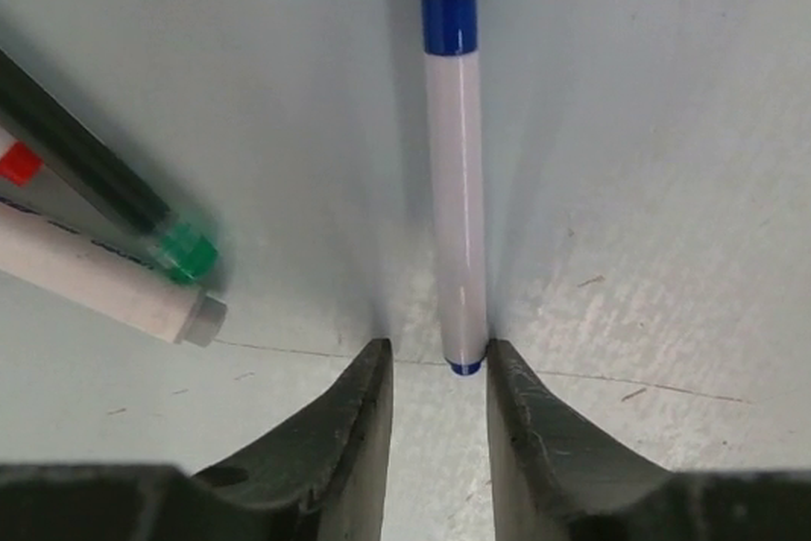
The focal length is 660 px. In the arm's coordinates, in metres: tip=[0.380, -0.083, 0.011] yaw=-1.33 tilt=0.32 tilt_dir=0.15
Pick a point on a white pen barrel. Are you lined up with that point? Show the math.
White pen barrel: at (451, 70)
Spot straight below the gripper: (438, 350)
Offset right in the image ≈ 0.003 m
Offset up in the image ≈ 0.065 m
Image right, in the arm's axes = (cos(yaw), sin(yaw)) = (cos(-1.33), sin(-1.33)) = (0.238, -0.971)
Image up, in the arm's axes = (-sin(yaw), cos(yaw)) = (0.971, 0.238)
Move = offset right · image right + offset up · image up = 0.003 · (0.238, -0.971) + 0.065 · (0.971, 0.238) = (0.064, 0.013) m
Target = tip + move = (0.380, -0.083) + (0.064, 0.013) = (0.444, -0.070) m
Length of the move = √(0.064² + 0.013²) = 0.065 m
Lined up (within 0.02 m)? 0.065 ≥ 0.02, so no
